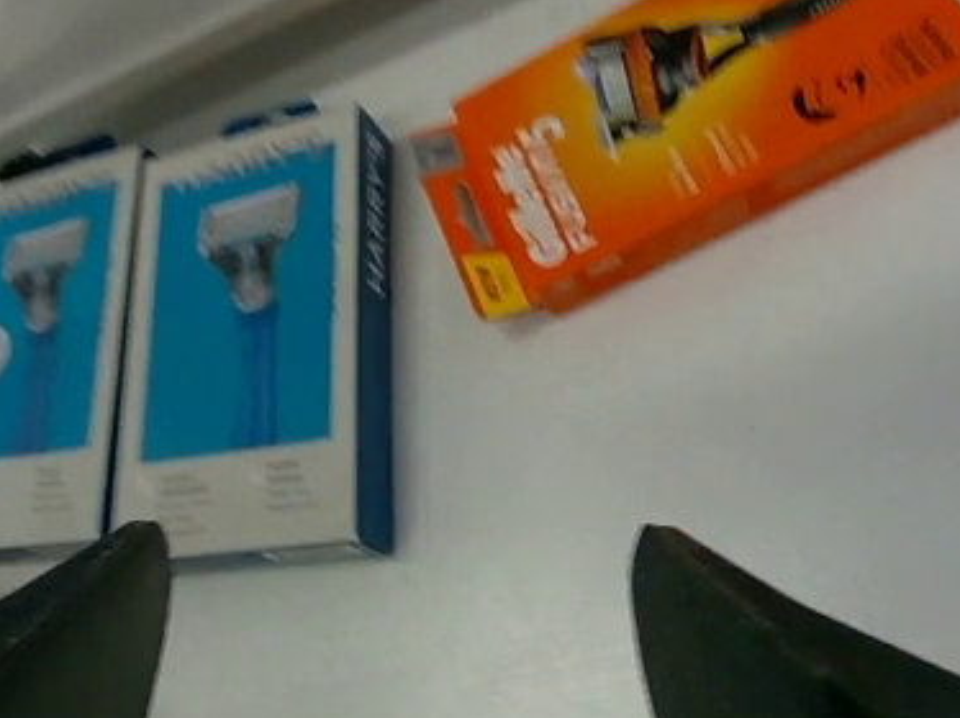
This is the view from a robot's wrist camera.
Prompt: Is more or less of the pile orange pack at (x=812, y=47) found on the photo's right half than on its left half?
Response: more

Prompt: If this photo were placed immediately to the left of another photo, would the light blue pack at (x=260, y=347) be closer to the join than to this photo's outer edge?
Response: no

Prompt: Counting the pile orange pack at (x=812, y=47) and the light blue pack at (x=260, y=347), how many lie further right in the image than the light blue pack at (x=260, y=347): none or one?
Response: one

